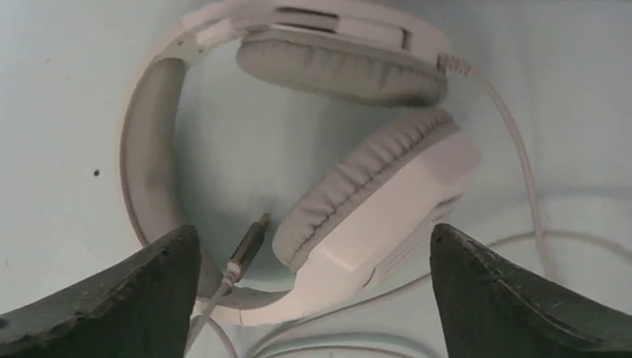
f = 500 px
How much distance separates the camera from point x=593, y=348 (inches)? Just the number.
2.4
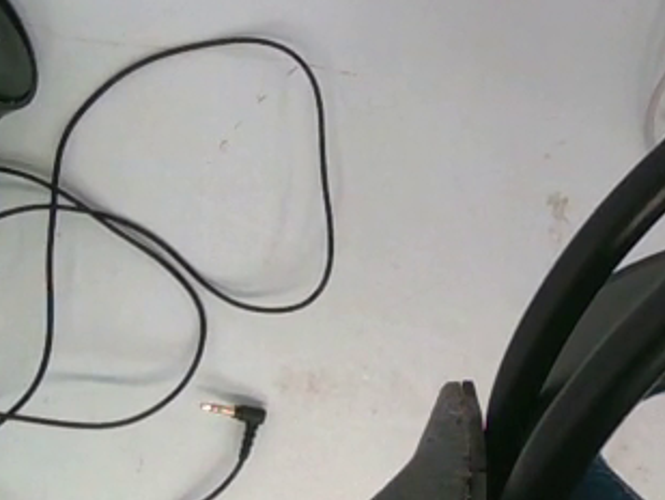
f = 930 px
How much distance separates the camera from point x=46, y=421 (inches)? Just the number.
17.0
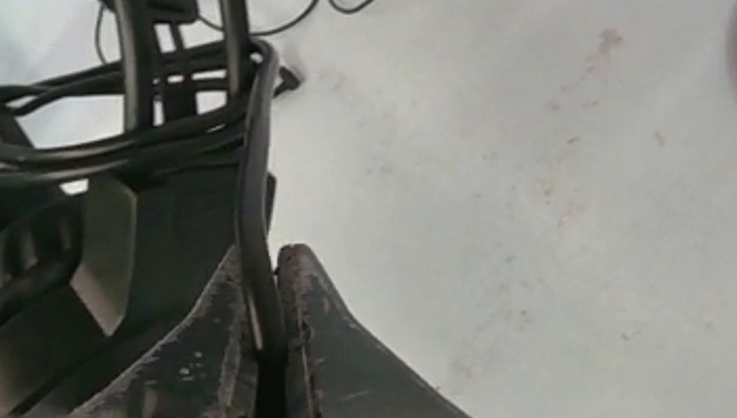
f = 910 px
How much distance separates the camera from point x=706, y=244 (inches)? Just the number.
15.5
